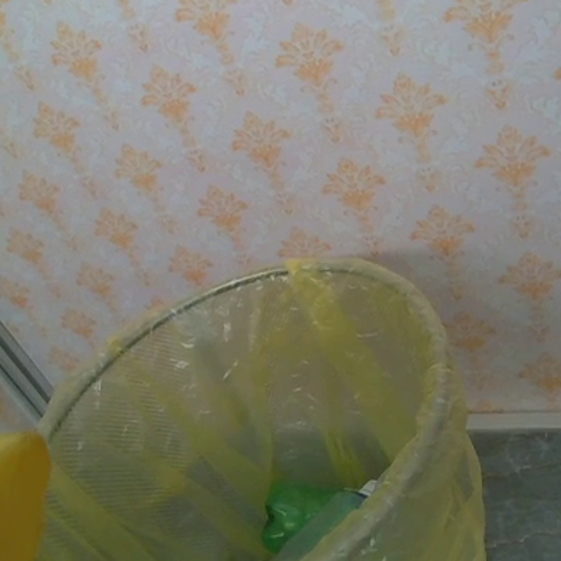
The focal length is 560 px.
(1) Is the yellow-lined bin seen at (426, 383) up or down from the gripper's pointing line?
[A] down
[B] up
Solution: [A]
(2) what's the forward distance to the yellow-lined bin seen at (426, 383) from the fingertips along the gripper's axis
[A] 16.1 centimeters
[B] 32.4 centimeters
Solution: [A]
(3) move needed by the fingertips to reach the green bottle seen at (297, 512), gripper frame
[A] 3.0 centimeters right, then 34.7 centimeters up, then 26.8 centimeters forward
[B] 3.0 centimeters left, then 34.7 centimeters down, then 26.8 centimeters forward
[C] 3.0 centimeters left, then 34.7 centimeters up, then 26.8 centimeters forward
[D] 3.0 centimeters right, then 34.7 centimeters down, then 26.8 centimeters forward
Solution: [B]
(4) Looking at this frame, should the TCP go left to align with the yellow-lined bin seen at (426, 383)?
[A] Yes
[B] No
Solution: [B]
